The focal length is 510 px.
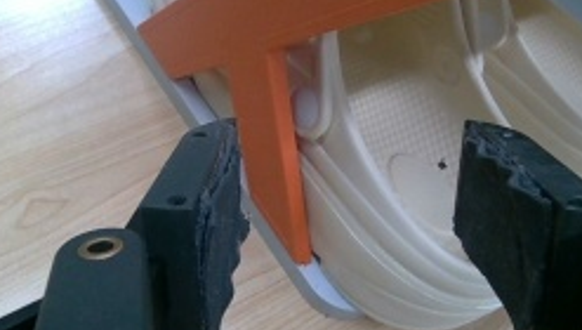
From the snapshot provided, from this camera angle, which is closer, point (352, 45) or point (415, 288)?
point (415, 288)

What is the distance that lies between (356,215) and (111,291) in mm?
126

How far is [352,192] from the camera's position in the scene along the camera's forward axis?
18.1 centimetres

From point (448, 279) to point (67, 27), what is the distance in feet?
0.72

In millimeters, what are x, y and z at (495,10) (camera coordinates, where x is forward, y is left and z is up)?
(233, -95, 71)

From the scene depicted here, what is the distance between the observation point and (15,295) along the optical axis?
0.620 ft

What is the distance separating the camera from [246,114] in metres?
0.20

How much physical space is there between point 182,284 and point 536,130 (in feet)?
0.68

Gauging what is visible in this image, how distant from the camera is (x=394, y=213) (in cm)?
17.3

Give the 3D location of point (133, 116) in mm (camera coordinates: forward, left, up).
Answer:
(242, 74, 23)

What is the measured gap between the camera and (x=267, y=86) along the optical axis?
0.578ft

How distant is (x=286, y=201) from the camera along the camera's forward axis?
0.648ft

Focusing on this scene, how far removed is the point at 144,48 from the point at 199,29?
2.59 inches

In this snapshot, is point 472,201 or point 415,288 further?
point 415,288

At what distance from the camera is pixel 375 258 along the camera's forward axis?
180 mm

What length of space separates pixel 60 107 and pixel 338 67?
0.13 m

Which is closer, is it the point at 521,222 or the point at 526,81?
the point at 521,222

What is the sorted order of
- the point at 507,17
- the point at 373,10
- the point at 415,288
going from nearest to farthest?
the point at 373,10
the point at 415,288
the point at 507,17

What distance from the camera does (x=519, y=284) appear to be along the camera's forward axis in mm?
83

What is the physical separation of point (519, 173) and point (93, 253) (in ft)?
0.23

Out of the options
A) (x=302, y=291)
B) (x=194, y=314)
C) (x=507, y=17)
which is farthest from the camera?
(x=507, y=17)

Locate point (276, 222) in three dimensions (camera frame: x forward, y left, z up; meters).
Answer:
(0.211, 0.006, -0.024)

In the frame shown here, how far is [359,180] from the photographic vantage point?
0.18m
